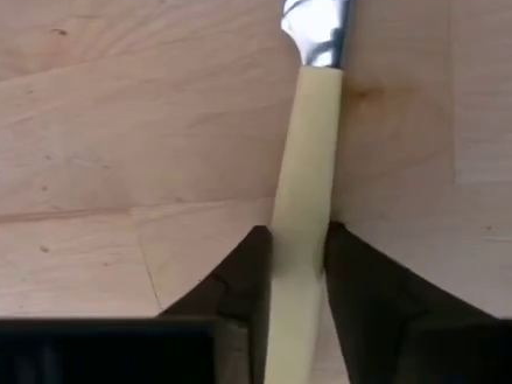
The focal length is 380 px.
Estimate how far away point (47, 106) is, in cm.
10.2
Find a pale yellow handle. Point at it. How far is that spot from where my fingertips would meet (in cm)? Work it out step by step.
Where the fingertips would meet: pixel (295, 241), depth ≈ 10.9 cm
Pale yellow handle: pixel (299, 224), depth ≈ 9.3 cm
Forward = object depth − fingertip depth = 9.3 − 10.9 = -1.6 cm
Right of the fingertips ≈ -0.1 cm
Down from the fingertips ≈ -0.7 cm
Total distance = √(forward² + right² + down²) = √((-1.6)² + (-0.1)² + (-0.7)²) = 1.7 cm
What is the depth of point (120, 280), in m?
0.12
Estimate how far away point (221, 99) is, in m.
0.09
